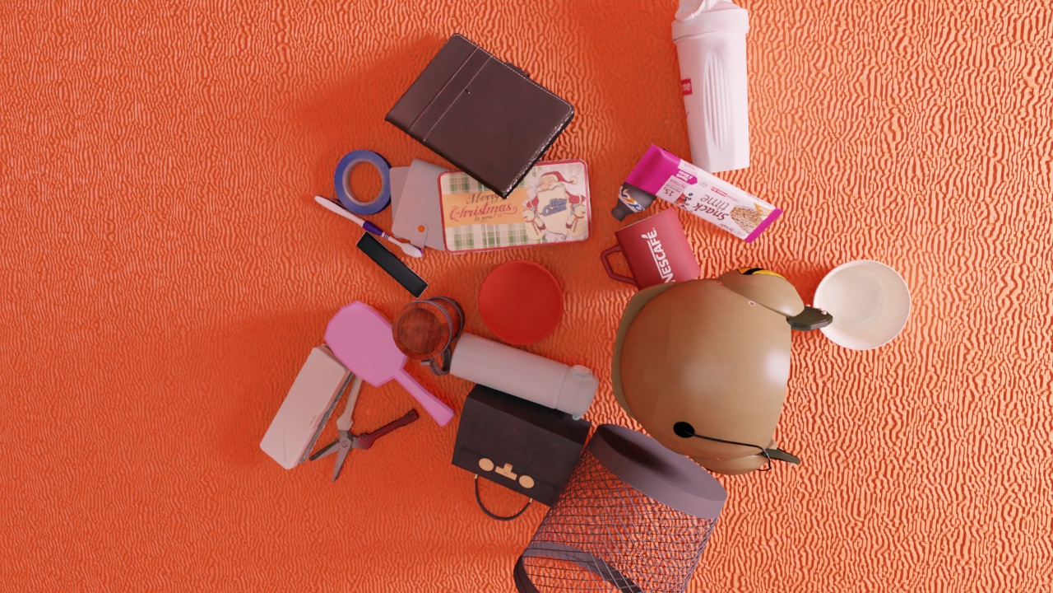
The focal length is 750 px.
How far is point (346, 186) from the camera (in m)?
1.097
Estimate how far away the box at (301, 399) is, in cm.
115.7
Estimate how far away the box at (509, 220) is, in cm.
103.5
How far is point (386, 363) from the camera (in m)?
1.093
